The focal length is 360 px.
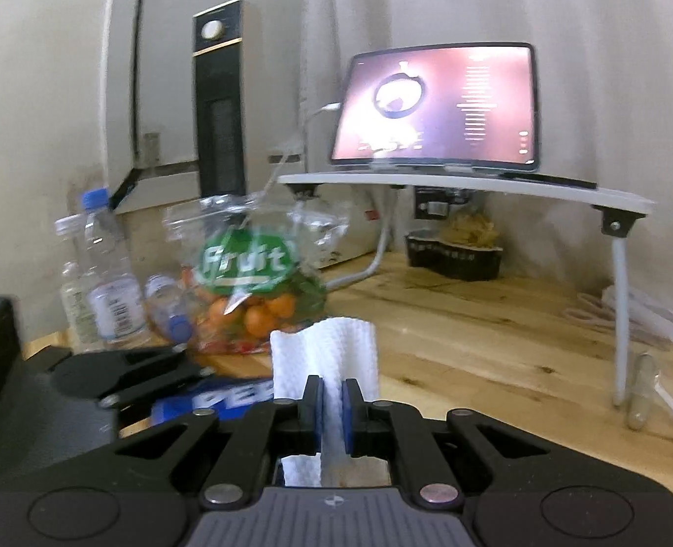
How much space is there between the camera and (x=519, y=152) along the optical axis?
31.9 centimetres

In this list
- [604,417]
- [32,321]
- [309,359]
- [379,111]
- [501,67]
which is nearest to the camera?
[309,359]

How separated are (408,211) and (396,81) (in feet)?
1.325

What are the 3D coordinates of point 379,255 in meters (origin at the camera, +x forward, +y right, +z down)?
(0.725, 0.085, -0.036)

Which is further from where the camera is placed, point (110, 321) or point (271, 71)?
point (271, 71)

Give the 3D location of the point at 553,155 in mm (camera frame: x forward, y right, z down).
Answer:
(555, 391, -221)

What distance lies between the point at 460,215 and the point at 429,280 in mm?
144

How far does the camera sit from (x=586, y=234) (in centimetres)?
55.8

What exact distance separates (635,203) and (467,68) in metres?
0.245

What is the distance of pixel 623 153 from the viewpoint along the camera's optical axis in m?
0.451

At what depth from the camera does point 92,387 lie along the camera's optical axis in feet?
0.529

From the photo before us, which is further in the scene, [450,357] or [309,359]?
[450,357]

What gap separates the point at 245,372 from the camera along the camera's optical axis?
15.55 inches

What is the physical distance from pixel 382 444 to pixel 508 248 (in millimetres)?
693

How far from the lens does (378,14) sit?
2.350ft

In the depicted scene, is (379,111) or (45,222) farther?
(45,222)

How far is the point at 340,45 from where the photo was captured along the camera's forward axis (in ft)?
2.536

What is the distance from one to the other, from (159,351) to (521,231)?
0.672 metres

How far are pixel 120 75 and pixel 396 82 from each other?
56.1 centimetres

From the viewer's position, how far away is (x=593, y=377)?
0.336 m

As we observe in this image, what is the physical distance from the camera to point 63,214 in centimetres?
54.4

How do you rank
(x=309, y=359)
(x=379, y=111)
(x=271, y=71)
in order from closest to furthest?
(x=309, y=359) < (x=379, y=111) < (x=271, y=71)

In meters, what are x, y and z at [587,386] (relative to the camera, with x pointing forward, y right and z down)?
(0.322, 0.280, 0.119)
